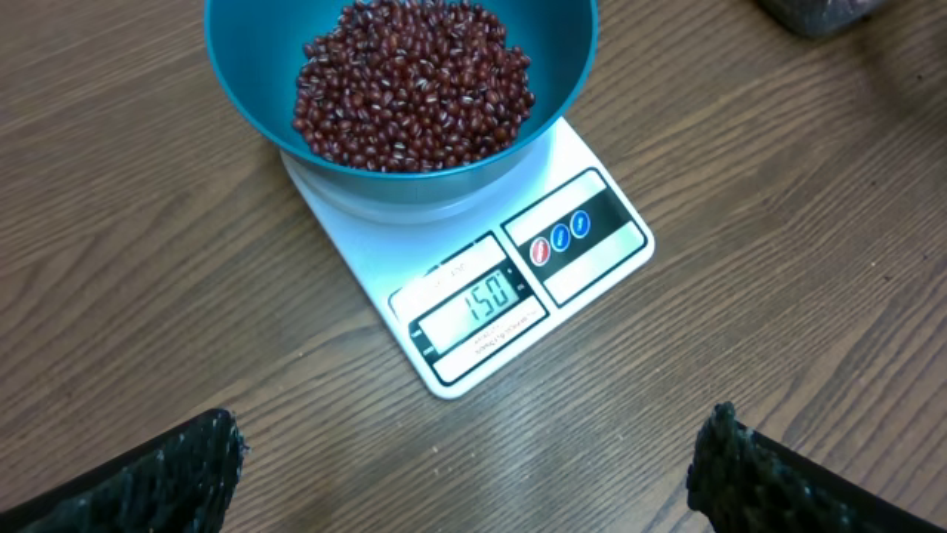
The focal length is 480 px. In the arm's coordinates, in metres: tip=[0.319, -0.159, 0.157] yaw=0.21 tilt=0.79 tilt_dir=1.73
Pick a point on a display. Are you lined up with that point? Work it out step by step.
Display: pixel (477, 302)
Going straight down, the gripper lands at: (456, 436)
Offset right in the picture ~ 0.009 m
Offset up in the picture ~ 0.067 m
Picture right, in the arm's axes = (cos(yaw), sin(yaw)) = (cos(0.21), sin(0.21)) = (0.978, 0.208)
Picture up, in the arm's axes = (-sin(yaw), cos(yaw)) = (-0.208, 0.978)
Move = offset right * picture right + offset up * picture up = 0.009 * (0.978, 0.208) + 0.067 * (-0.208, 0.978) = (-0.005, 0.067) m
New position = tip + move = (0.319, -0.159) + (-0.005, 0.067) = (0.314, -0.092) m
Distance to move = sqrt((-0.005)**2 + 0.067**2) = 0.067 m
Lined up (within 0.02 m)? 0.067 >= 0.02, so no
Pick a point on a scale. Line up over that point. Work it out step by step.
Scale: pixel (594, 243)
Going straight down, the gripper lands at: (456, 436)
Offset right in the picture ~ 0.074 m
Offset up in the picture ~ 0.102 m
Picture right, in the arm's axes = (cos(yaw), sin(yaw)) = (cos(0.21), sin(0.21)) = (0.978, 0.208)
Picture up, in the arm's axes = (-sin(yaw), cos(yaw)) = (-0.208, 0.978)
Move = offset right * picture right + offset up * picture up = 0.074 * (0.978, 0.208) + 0.102 * (-0.208, 0.978) = (0.051, 0.115) m
New position = tip + move = (0.319, -0.159) + (0.051, 0.115) = (0.370, -0.044) m
Distance to move = sqrt(0.051**2 + 0.115**2) = 0.126 m
Lined up to begin with (within 0.02 m)? 0.126 >= 0.02, so no
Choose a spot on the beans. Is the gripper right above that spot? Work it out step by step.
Beans: pixel (407, 82)
Going straight down, the gripper lands at: (456, 436)
Offset right in the picture ~ -0.029 m
Offset up in the picture ~ 0.166 m
Picture right, in the arm's axes = (cos(yaw), sin(yaw)) = (cos(0.21), sin(0.21)) = (0.978, 0.208)
Picture up, in the arm's axes = (-sin(yaw), cos(yaw)) = (-0.208, 0.978)
Move = offset right * picture right + offset up * picture up = -0.029 * (0.978, 0.208) + 0.166 * (-0.208, 0.978) = (-0.063, 0.156) m
New position = tip + move = (0.319, -0.159) + (-0.063, 0.156) = (0.256, -0.003) m
Distance to move = sqrt((-0.063)**2 + 0.156**2) = 0.168 m
Lined up (within 0.02 m)? 0.168 >= 0.02, so no
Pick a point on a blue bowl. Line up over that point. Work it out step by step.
Blue bowl: pixel (243, 59)
Going straight down, the gripper lands at: (456, 436)
Offset right in the picture ~ -0.100 m
Offset up in the picture ~ 0.156 m
Picture right, in the arm's axes = (cos(yaw), sin(yaw)) = (cos(0.21), sin(0.21)) = (0.978, 0.208)
Picture up, in the arm's axes = (-sin(yaw), cos(yaw)) = (-0.208, 0.978)
Move = offset right * picture right + offset up * picture up = -0.100 * (0.978, 0.208) + 0.156 * (-0.208, 0.978) = (-0.130, 0.132) m
New position = tip + move = (0.319, -0.159) + (-0.130, 0.132) = (0.189, -0.027) m
Distance to move = sqrt((-0.130)**2 + 0.132**2) = 0.185 m
Lined up to begin with (within 0.02 m)? 0.185 >= 0.02, so no
